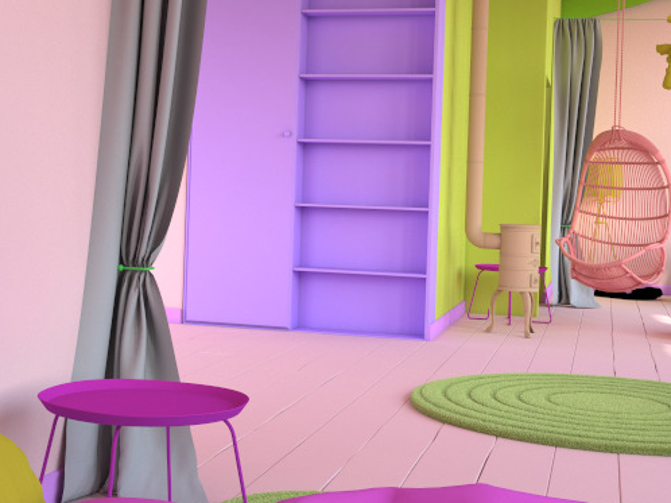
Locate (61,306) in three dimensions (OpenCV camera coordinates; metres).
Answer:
(-0.89, 0.18, 3.84)

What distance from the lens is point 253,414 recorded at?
5550 mm

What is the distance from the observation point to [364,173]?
29.0 feet

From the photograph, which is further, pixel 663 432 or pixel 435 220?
pixel 435 220

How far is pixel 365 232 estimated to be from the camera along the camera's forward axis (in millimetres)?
8855

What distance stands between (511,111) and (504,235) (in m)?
1.81

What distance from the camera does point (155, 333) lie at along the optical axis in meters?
4.15

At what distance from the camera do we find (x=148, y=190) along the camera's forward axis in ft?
13.6

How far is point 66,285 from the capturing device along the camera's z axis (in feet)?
12.7

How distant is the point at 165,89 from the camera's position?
407cm

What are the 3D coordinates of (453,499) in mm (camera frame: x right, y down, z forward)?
(220, 467, 2320)

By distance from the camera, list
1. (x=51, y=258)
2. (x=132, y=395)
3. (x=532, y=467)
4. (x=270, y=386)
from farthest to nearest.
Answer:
(x=270, y=386), (x=532, y=467), (x=51, y=258), (x=132, y=395)

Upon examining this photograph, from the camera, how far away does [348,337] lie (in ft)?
28.1

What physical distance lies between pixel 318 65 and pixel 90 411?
240 inches

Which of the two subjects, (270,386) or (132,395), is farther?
(270,386)

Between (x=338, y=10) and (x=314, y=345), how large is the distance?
8.00 ft

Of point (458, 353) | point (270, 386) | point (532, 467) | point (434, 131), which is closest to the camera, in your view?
point (532, 467)

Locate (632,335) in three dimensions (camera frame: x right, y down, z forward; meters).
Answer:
(2.27, 0.63, 9.49)

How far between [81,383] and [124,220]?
789 mm

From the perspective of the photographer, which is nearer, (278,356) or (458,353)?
(278,356)

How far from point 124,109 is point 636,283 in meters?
6.51

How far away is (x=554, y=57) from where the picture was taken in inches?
463

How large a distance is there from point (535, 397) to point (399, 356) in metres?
1.71
